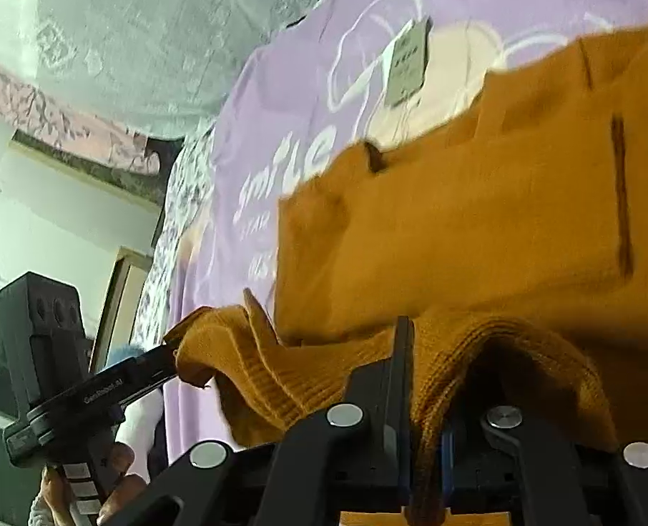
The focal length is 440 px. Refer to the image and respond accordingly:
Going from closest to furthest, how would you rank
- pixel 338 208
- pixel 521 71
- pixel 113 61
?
pixel 521 71
pixel 338 208
pixel 113 61

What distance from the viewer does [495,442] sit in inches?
2.89

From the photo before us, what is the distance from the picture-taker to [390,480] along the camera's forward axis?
0.07m

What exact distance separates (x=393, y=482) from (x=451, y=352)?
3.3cm

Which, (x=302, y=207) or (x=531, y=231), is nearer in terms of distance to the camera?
(x=531, y=231)

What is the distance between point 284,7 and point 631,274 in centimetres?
79.4

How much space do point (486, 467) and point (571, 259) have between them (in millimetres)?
105

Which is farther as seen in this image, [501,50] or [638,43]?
[501,50]

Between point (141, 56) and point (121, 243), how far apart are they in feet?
3.90

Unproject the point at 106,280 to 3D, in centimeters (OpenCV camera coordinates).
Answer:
(-100.9, 10.0, 184.9)

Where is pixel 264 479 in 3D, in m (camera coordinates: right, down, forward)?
(-0.013, 0.041, 0.076)

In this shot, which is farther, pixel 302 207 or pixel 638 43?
pixel 302 207

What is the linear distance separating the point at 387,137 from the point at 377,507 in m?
0.32

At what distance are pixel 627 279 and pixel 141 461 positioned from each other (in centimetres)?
64.3

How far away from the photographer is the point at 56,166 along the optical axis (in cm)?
179.4

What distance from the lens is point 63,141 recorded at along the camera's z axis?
1636 millimetres

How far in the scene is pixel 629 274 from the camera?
0.12 metres

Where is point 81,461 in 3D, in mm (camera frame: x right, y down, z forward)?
(-162, 127, 231)

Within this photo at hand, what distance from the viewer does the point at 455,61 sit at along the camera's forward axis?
0.944ft

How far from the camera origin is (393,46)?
15.05 inches

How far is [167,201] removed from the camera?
1280 mm

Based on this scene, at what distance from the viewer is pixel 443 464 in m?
0.07

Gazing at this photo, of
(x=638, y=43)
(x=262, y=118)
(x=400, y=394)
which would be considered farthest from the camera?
(x=262, y=118)
